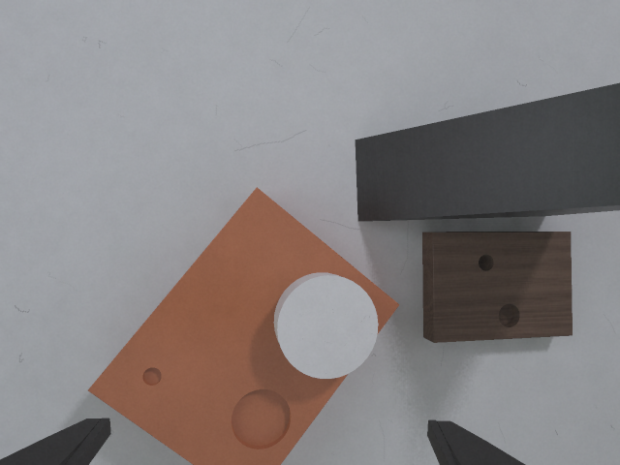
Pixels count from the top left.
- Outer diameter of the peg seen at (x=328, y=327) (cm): 5.2 centimeters
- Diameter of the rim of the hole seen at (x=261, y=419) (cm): 3.2 centimeters
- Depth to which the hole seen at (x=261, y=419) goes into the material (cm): 0.4 centimeters
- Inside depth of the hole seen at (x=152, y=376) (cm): 0.3 centimeters
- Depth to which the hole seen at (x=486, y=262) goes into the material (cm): 1.4 centimeters
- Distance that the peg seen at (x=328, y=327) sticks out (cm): 1.9 centimeters
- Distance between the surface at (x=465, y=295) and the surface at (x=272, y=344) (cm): 12.8 centimeters
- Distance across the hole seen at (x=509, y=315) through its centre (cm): 1.5 centimeters
